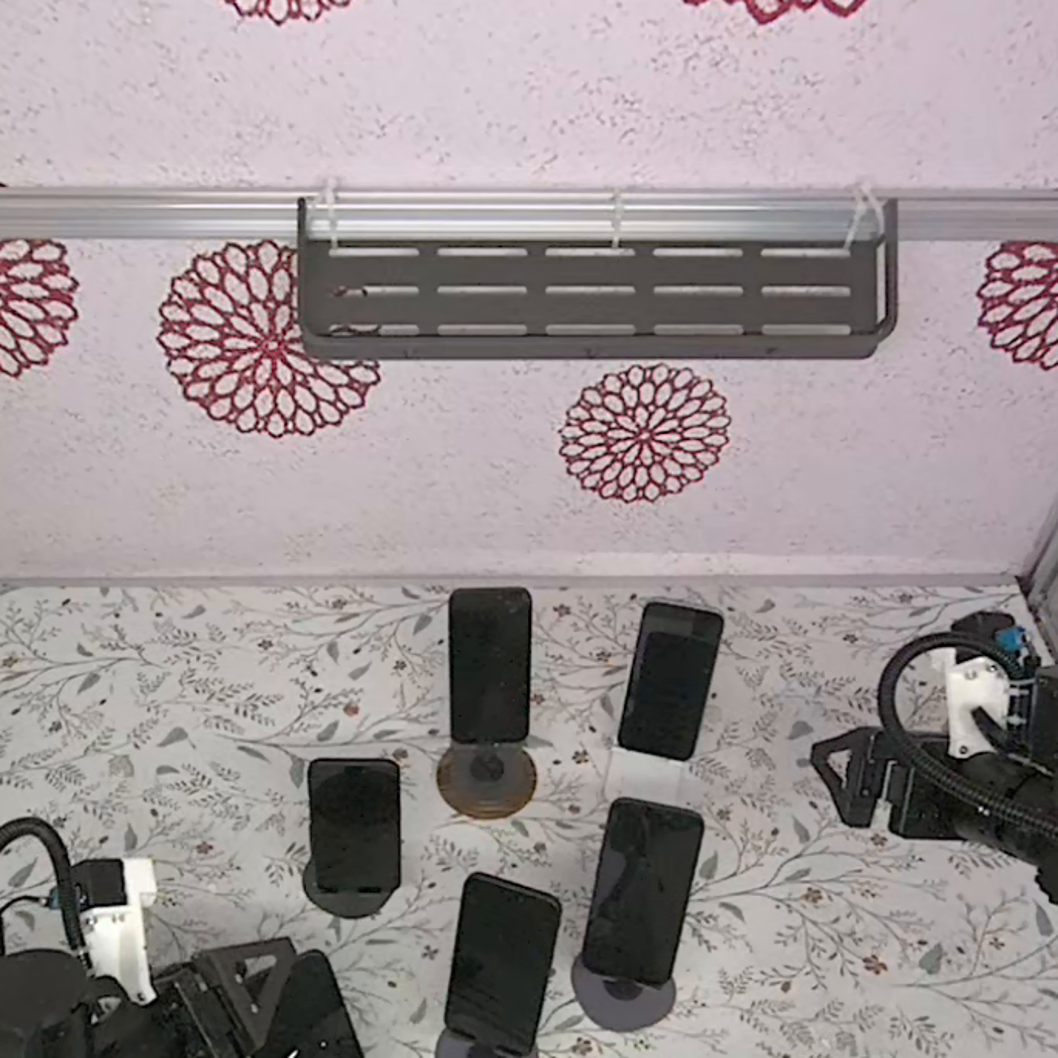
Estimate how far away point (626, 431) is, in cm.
115.0
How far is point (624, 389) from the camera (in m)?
1.11
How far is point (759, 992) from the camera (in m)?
0.95
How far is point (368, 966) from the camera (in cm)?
96.0
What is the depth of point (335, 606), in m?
1.23
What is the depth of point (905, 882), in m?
1.01
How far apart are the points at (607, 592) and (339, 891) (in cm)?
47.2
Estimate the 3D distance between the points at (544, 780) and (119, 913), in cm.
47.9
